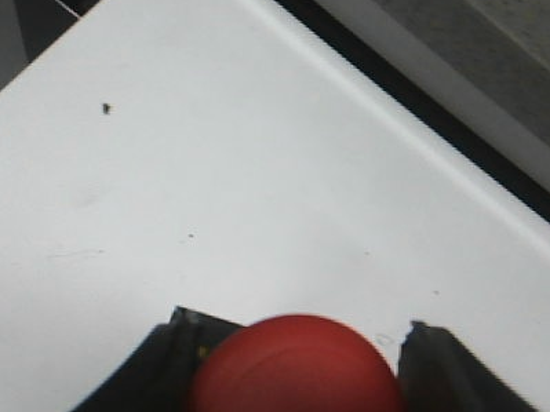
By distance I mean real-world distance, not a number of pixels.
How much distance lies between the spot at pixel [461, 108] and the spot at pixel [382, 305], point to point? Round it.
Somewhere around 12 cm.

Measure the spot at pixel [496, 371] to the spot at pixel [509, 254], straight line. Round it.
Just about 7 cm.

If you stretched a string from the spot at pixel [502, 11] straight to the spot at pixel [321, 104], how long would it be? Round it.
It comes to 11 cm.

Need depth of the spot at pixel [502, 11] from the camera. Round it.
Estimated at 30 cm.

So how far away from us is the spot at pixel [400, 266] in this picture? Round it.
Depth: 36 cm.

